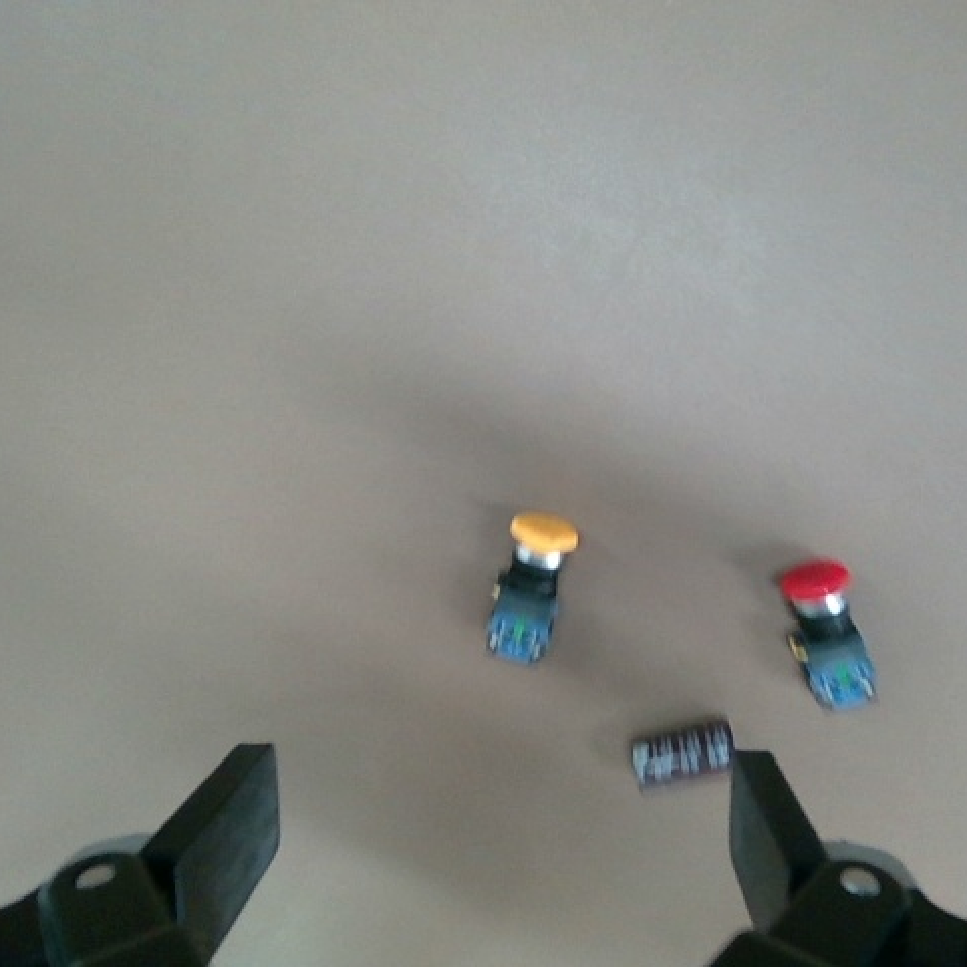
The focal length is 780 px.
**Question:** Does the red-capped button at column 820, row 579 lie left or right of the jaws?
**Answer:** right

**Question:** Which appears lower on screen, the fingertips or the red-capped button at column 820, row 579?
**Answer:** the fingertips

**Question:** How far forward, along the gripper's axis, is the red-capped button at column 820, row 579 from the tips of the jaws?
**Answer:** 265 mm

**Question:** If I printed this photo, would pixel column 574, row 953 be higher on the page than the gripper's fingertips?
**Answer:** no

